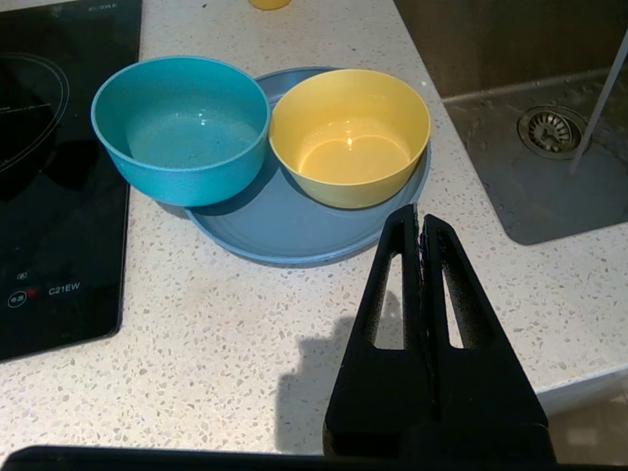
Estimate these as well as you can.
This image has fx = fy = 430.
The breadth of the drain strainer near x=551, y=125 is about 4 inches.
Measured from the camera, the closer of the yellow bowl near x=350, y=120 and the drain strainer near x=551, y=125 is the yellow bowl.
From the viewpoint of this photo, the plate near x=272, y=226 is 13 inches away.
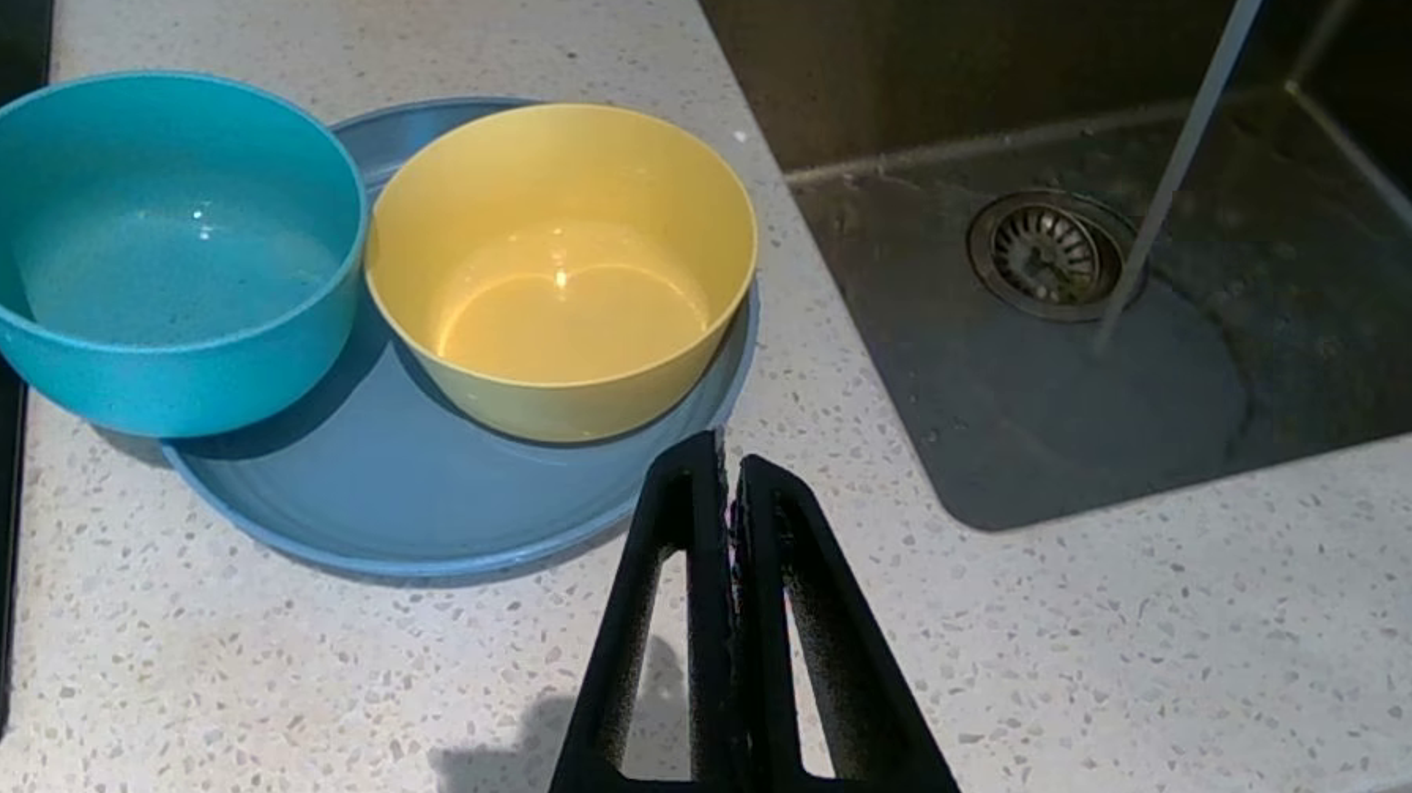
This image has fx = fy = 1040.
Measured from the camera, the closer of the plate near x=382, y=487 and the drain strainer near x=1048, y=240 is the plate.
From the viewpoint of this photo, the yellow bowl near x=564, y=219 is 14 inches away.
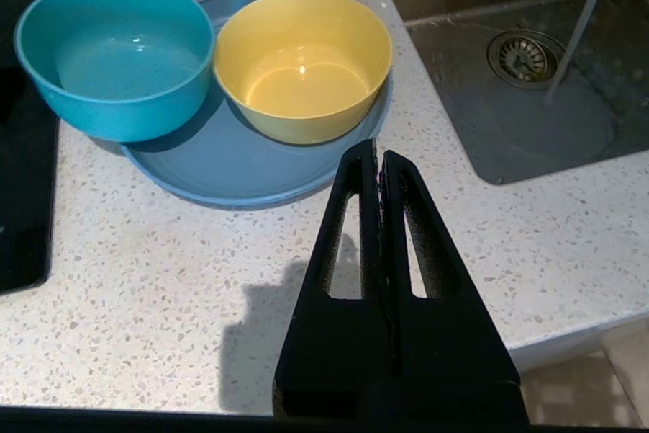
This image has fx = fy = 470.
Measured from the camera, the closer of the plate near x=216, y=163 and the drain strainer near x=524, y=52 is the plate.
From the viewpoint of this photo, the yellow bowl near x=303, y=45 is 14 inches away.
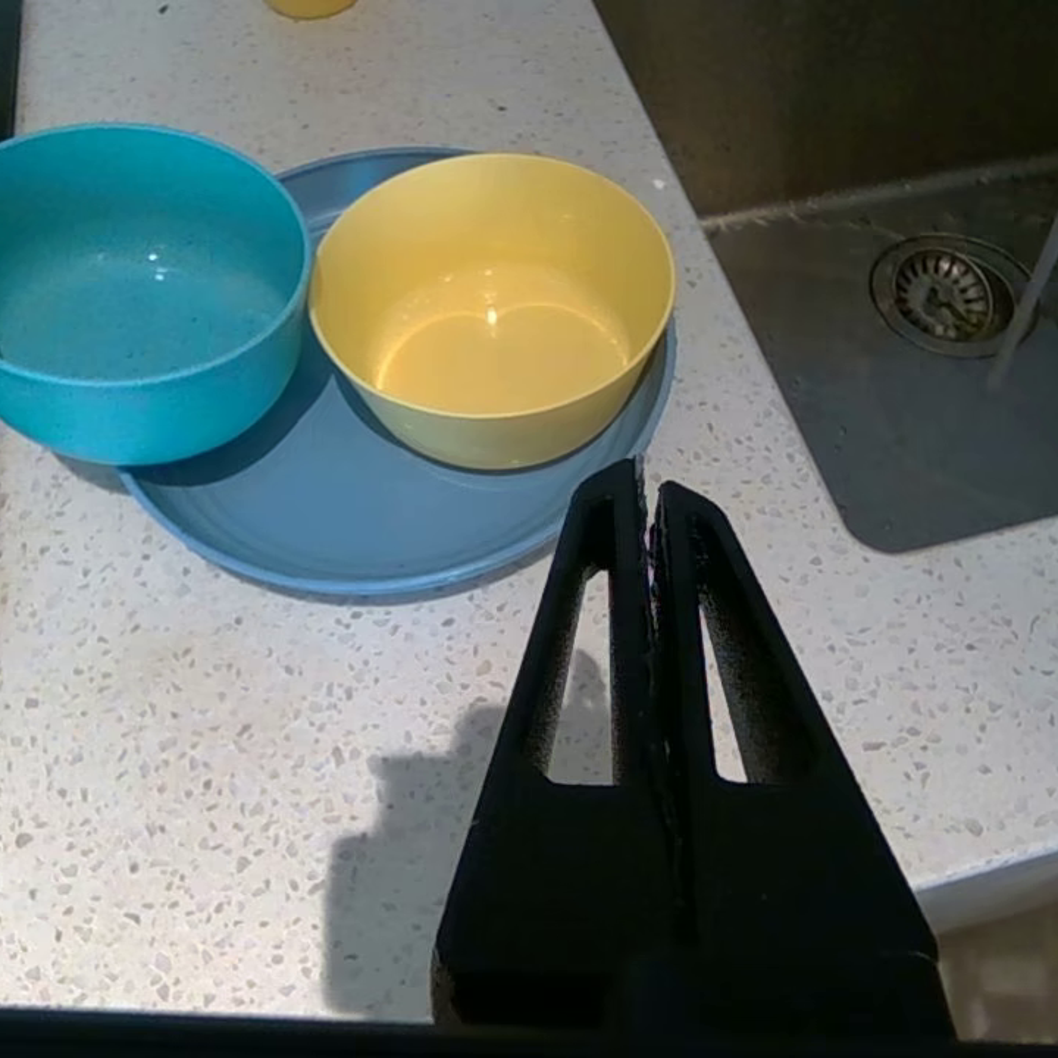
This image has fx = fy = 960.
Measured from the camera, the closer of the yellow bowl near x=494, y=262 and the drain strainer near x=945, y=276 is the yellow bowl.
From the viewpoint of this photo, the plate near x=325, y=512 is 13 inches away.
